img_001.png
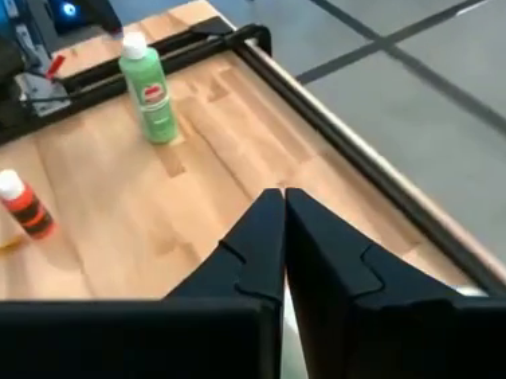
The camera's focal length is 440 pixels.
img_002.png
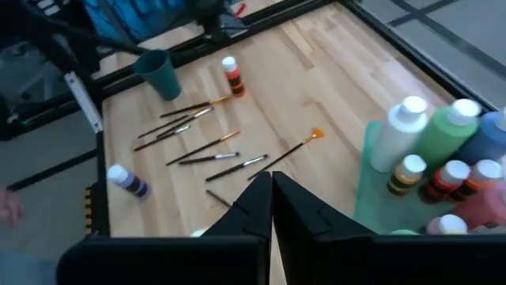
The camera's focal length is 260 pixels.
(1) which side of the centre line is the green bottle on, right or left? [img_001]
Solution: left
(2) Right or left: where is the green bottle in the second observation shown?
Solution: right
